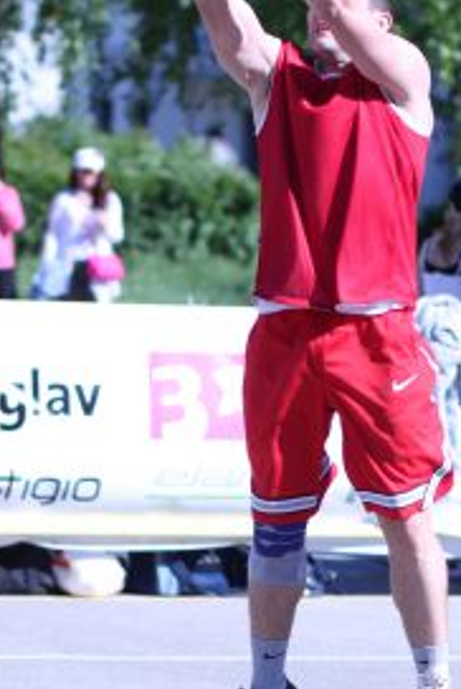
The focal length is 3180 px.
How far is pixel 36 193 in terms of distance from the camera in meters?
45.3

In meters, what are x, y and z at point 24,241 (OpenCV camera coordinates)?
(-2.79, -1.39, 42.98)

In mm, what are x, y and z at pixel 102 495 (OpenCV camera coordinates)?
(-594, 700, 14757)

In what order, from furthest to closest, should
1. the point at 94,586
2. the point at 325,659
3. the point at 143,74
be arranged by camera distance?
the point at 143,74 → the point at 94,586 → the point at 325,659

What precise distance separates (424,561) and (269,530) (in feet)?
1.43

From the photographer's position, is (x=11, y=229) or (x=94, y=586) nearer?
(x=94, y=586)

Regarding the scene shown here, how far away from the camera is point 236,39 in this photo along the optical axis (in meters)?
8.28

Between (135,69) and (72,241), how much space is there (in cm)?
498

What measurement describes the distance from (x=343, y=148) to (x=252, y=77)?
0.32m

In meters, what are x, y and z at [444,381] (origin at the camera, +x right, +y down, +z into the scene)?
(1.03, 0.18, 15.32)

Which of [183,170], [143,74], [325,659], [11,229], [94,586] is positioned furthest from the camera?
[183,170]

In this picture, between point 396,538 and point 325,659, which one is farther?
point 325,659

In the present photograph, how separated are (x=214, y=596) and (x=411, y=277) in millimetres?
6694

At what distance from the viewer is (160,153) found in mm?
48912

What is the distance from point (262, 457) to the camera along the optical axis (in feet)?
27.6

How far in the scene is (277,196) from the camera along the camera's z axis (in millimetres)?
8290

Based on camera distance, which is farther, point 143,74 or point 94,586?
point 143,74

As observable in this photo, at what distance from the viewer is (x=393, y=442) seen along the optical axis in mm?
8277

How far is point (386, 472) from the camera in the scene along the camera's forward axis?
827 cm

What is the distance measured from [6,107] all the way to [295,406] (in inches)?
746

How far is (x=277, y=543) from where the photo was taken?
335 inches

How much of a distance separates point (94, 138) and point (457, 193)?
1297 inches

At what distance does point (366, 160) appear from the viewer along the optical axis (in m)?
8.24
